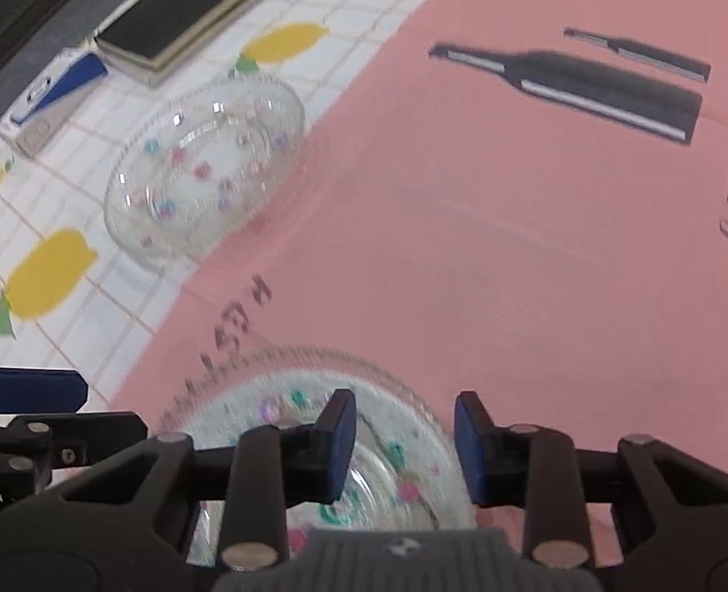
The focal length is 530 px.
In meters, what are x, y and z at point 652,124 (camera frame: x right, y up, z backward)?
(0.159, 0.095, -0.253)

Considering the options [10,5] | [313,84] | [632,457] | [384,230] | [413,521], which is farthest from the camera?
[10,5]

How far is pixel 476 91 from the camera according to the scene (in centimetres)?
29.9

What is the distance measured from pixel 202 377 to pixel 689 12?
1.311ft

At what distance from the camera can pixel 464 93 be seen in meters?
0.301

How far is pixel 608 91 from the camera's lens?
0.273m

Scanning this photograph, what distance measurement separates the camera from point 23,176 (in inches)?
16.51

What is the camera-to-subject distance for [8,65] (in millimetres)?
1754

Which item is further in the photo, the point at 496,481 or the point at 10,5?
the point at 10,5

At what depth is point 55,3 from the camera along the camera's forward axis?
6.150ft

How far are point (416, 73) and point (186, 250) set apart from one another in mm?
182

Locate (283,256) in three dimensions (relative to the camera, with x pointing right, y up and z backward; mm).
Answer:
(-43, 21, -281)

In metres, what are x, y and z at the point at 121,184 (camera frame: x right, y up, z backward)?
(-0.174, 0.077, -0.345)

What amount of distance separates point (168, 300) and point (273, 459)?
22.8 cm

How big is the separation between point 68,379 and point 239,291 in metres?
0.106

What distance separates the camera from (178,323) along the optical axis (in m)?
0.281

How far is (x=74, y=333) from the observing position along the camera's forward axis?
0.304 metres

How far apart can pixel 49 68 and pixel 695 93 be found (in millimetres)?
580

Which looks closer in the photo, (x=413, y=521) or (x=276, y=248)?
(x=413, y=521)

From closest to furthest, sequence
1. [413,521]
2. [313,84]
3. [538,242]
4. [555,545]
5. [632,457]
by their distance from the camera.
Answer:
[555,545], [632,457], [413,521], [538,242], [313,84]

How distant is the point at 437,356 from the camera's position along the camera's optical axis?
0.231 m

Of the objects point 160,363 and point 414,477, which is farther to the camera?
point 160,363

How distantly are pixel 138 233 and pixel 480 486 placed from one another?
0.294 metres
